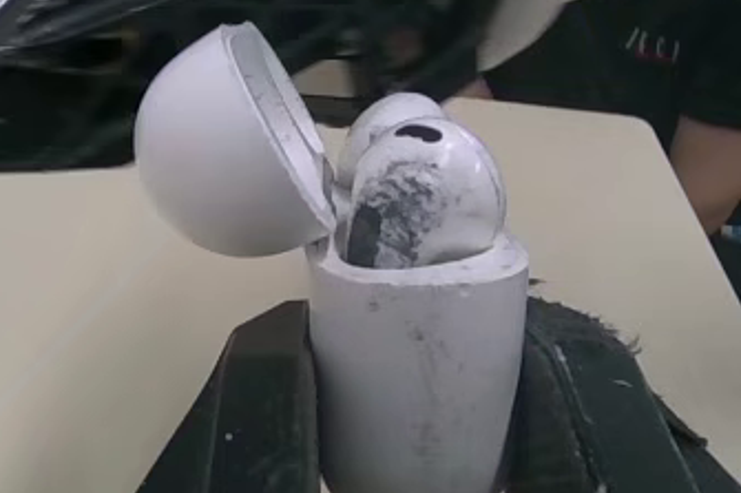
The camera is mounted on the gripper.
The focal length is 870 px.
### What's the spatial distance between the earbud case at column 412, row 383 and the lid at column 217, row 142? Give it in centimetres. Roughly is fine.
They're about 3cm apart.

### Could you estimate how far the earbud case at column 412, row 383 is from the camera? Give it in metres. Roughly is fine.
Maybe 0.08m.

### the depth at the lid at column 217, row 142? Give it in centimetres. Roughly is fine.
Maybe 8cm.

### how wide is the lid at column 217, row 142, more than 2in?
No

